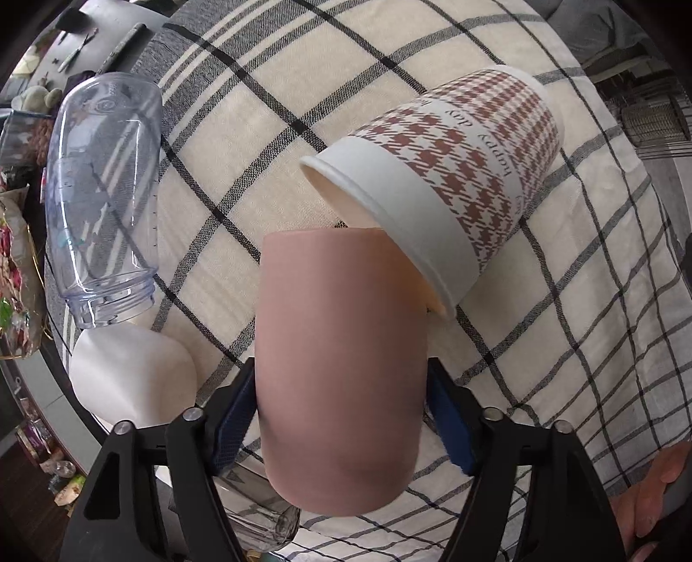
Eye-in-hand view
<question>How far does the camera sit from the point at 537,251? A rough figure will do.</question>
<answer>approx. 110 mm</answer>
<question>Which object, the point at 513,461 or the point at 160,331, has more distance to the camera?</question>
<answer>the point at 160,331</answer>
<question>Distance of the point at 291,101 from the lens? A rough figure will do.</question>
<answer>approx. 101 mm</answer>
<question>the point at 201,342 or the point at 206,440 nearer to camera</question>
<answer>the point at 206,440</answer>
